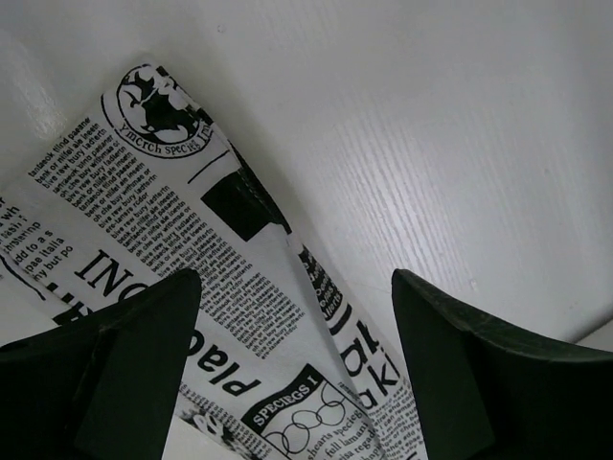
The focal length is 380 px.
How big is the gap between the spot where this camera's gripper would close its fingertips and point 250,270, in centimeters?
5.6

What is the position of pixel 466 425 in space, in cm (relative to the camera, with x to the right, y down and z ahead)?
(3.4, 4.0, 7.9)

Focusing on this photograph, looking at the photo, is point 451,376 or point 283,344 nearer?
point 451,376

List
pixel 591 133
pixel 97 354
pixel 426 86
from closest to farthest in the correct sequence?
pixel 97 354, pixel 426 86, pixel 591 133

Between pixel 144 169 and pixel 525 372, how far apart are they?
171 millimetres

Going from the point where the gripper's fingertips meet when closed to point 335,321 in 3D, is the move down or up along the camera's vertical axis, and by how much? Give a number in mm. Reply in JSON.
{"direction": "down", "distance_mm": 33}

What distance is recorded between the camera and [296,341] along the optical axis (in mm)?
217

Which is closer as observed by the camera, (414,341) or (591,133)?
(414,341)

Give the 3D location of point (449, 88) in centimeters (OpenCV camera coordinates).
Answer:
(7.1, -7.4, 18.7)

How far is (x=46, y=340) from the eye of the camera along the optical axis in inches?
3.08

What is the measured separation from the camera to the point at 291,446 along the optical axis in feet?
0.796

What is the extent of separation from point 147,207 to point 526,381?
0.170 meters

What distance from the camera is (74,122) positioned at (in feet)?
0.541

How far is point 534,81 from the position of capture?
0.636 ft

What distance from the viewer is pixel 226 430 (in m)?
0.228

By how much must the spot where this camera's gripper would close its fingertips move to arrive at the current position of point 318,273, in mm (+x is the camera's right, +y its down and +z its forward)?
(11, 5, 55)

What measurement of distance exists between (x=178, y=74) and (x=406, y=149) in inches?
4.54

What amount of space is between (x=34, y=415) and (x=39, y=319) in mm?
160

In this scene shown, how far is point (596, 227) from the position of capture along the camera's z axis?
23.0 cm

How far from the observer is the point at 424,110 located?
7.43 inches

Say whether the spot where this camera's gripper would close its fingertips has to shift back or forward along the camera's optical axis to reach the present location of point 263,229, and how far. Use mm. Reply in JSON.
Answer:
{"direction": "forward", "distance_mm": 43}

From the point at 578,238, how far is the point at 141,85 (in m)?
0.259

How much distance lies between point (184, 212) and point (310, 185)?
0.210 ft

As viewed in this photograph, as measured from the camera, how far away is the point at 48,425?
64 millimetres

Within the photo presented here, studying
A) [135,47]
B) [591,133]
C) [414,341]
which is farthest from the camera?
[591,133]

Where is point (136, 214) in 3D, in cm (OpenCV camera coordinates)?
(-8.4, -1.0, 18.1)

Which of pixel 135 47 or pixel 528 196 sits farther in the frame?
pixel 528 196
